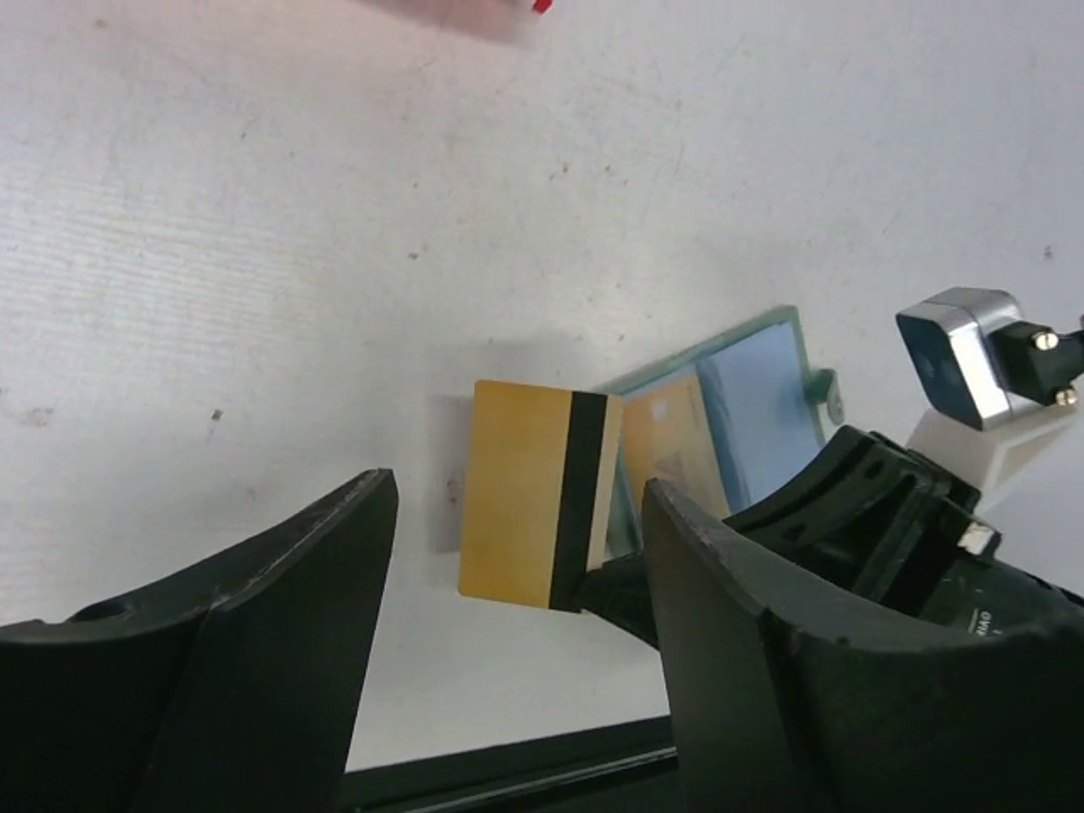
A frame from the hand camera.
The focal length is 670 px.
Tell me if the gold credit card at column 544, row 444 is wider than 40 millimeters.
Yes
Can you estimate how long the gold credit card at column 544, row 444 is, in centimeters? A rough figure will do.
Roughly 8 centimeters
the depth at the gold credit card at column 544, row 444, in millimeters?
Roughly 237 millimeters
